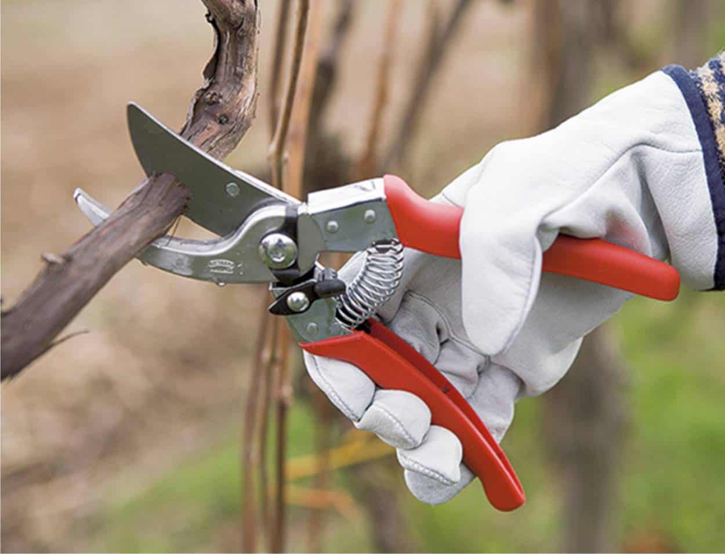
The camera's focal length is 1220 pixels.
How far away from the viewer does the curved steel blade @ (202, 252) sit? Tell me briefly.
Answer:
Roughly 0.420 meters from the viewpoint.
Need depth of the red handle grip @ (557, 260) from the camera. Tell me briefly.
Answer:
That's 0.426 meters.
Let me know the depth of the pruning shears. Tell me briefly.
Answer:
Estimated at 0.441 meters.
Camera-to-coiled metal spring range? Tell me briefly.
Answer:
Estimated at 0.433 meters.
